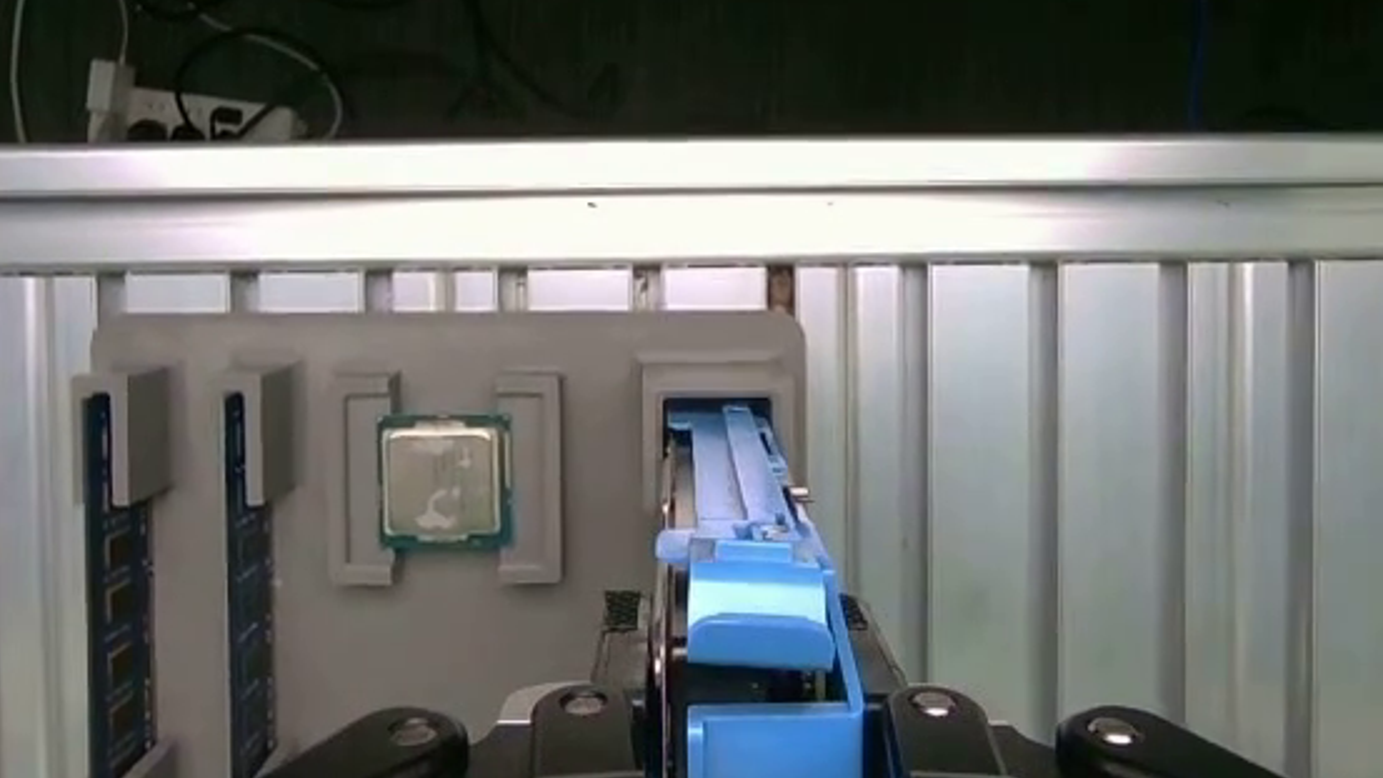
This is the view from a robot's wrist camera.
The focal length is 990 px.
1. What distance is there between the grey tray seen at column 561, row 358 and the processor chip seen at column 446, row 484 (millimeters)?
Just about 47 millimeters.
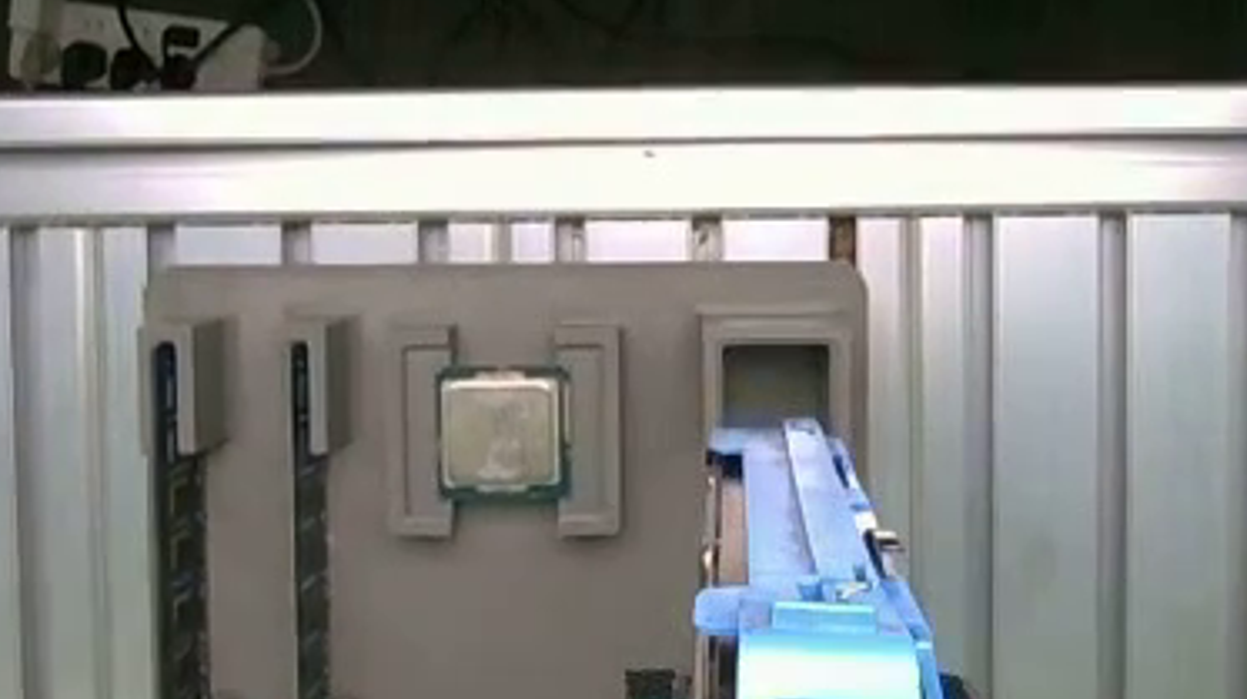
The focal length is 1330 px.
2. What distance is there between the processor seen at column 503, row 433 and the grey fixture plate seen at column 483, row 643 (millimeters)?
Just about 65 millimeters.
